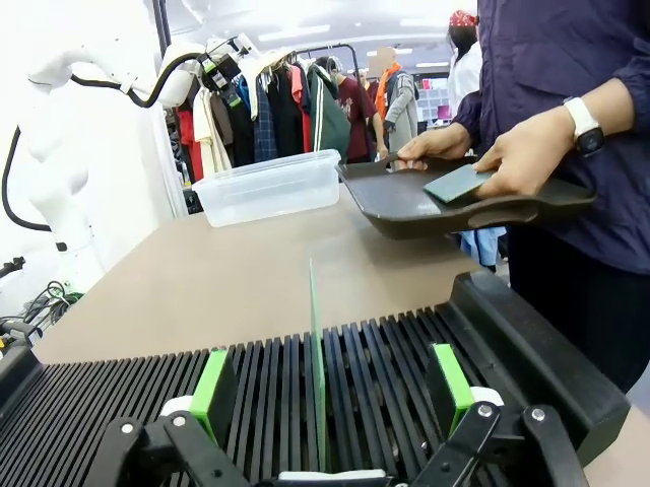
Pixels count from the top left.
<question>Now determine: the spot at 400,229 or the spot at 265,100, which is farther from the camera?</question>
<answer>spot at 265,100</answer>
<question>What distance is the spot at 454,312 from the camera at, in millimetres?</question>
<answer>277</answer>
<question>Check: the spot at 287,344 nearer than 400 mm to camera? True or false?</question>
<answer>True.</answer>
<question>Does the gap between the lens and the spot at 50,459 exceed 300 mm? True or false?</question>
<answer>False.</answer>
<question>which is nearer, the spot at 278,467 or the spot at 104,245</question>
<answer>spot at 278,467</answer>
<question>The spot at 400,229 and the spot at 265,100: distance, in millimetres?</question>
<answer>1680</answer>
